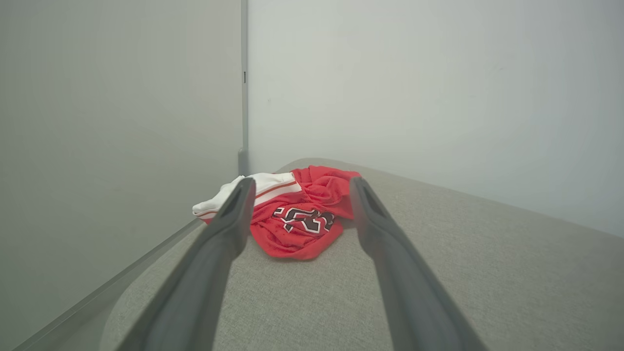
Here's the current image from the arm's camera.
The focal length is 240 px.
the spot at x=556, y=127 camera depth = 514 millimeters.
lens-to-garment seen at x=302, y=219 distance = 303 millimeters.
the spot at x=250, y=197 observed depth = 95 millimeters.
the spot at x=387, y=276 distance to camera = 66 millimeters.
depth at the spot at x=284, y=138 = 855 millimeters.
